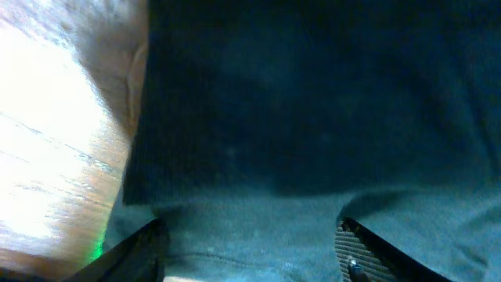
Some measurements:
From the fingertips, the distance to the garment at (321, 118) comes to 5.3 centimetres.
